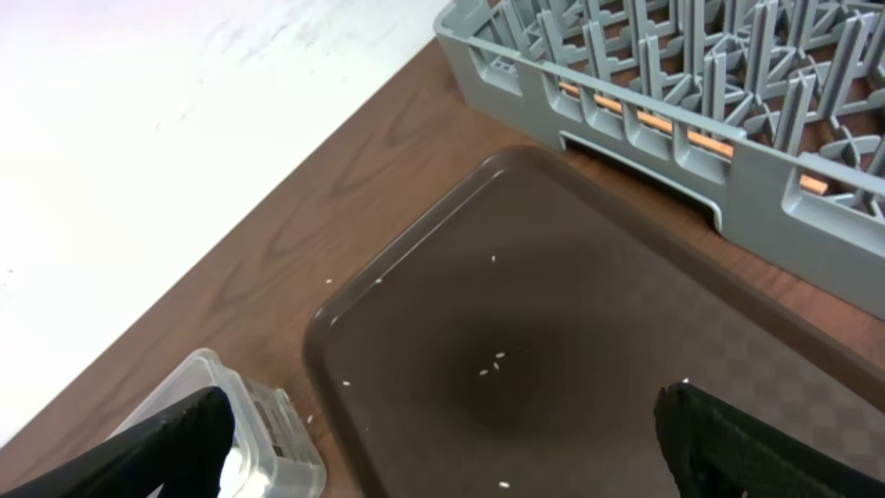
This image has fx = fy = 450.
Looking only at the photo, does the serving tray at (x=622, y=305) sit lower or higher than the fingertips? higher
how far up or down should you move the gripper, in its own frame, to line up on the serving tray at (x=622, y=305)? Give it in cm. down: 10.9 centimetres
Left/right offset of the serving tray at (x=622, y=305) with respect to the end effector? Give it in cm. right: 13.1 centimetres
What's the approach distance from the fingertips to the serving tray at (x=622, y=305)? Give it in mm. 208 millimetres
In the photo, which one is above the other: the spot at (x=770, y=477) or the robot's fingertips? the robot's fingertips
